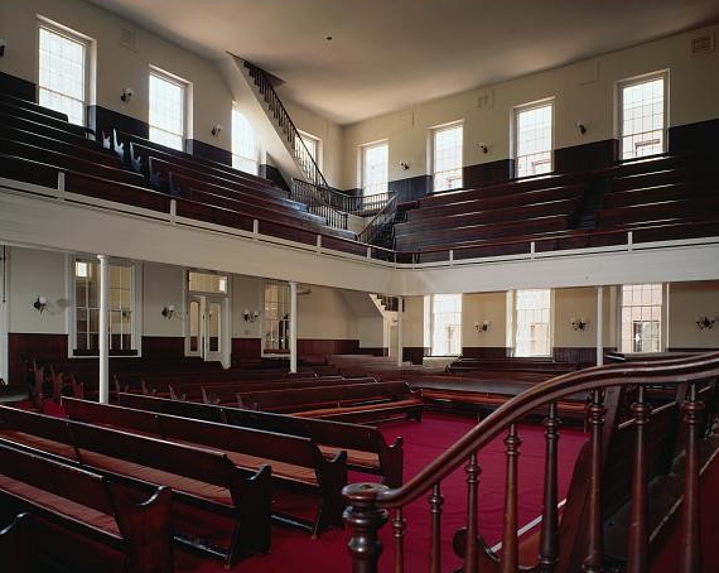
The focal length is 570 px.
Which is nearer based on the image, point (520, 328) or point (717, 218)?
point (717, 218)

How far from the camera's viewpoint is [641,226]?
37.8 ft

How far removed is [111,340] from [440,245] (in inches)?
311

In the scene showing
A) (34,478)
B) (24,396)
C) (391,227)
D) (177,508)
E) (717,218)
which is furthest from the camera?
(391,227)

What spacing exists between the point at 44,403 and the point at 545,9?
12.1 m

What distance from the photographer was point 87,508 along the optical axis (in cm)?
299

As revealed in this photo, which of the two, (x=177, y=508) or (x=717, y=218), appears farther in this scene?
(x=717, y=218)

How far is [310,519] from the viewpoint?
143 inches

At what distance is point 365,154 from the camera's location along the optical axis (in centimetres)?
1890

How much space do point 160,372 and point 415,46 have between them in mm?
9611

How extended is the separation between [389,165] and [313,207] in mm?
3301

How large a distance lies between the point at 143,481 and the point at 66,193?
17.9 feet

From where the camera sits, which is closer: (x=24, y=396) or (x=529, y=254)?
(x=24, y=396)

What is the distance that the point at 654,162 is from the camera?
13200mm

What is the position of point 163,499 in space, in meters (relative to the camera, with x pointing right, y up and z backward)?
(-0.91, -0.98, -2.63)

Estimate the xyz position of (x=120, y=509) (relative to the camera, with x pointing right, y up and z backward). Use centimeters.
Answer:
(-104, -96, -246)

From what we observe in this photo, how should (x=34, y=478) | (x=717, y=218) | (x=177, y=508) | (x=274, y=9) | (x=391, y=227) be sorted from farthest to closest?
(x=391, y=227) → (x=274, y=9) → (x=717, y=218) → (x=177, y=508) → (x=34, y=478)

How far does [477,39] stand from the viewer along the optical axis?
13.5m

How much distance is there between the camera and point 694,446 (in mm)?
1426

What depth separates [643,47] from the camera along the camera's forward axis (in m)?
13.7

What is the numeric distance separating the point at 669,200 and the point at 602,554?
12.0m

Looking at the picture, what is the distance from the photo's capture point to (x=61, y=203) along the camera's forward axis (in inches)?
293

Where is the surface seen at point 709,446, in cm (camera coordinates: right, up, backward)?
(219, -100, -353)
